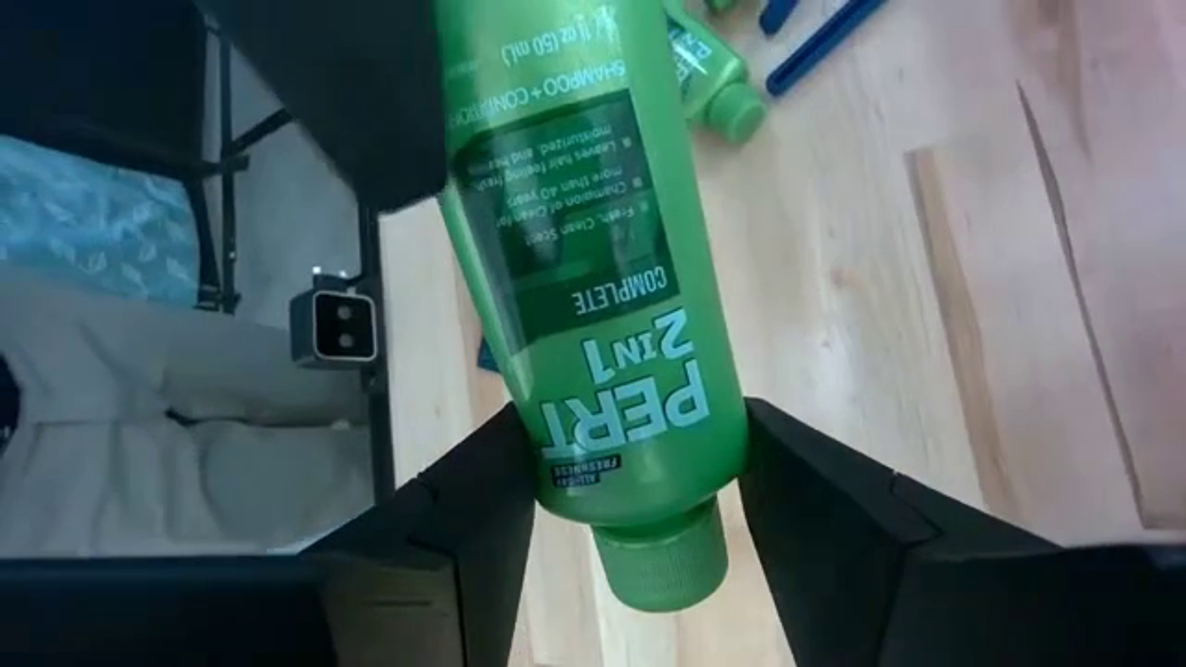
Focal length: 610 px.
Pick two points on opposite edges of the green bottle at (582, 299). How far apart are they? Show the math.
Physical size ≈ 3.4 cm
Endpoints: (482, 320), (711, 273)
Apparent size = √((711 - 482)² + (320 - 273)²) = 234 px
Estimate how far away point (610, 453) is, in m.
0.089
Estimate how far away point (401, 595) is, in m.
0.047
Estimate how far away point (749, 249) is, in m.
0.282
